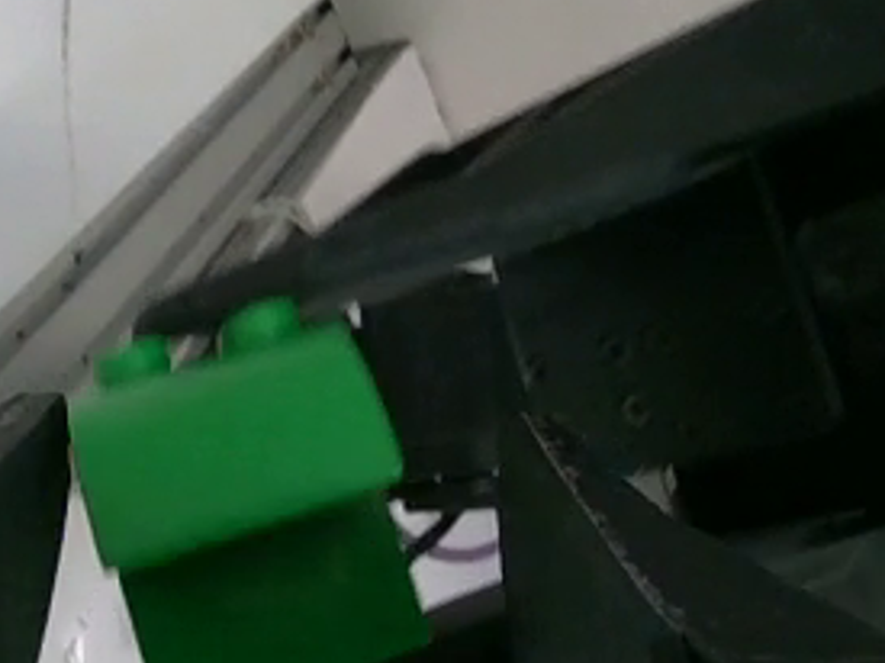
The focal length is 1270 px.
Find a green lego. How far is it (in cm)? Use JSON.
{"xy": [236, 468], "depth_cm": 13.4}
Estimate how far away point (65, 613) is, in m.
0.435
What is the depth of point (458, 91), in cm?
76.7
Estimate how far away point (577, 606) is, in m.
0.100
